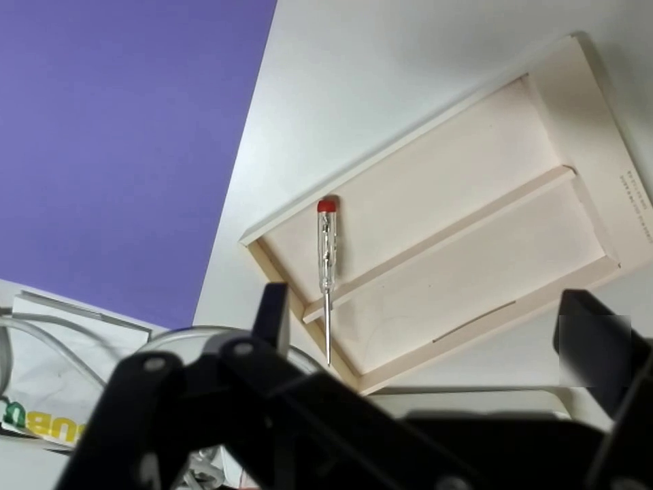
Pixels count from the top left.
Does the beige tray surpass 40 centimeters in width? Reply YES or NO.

NO.

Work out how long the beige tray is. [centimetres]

28.7 centimeters.

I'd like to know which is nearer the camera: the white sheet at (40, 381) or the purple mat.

The purple mat.

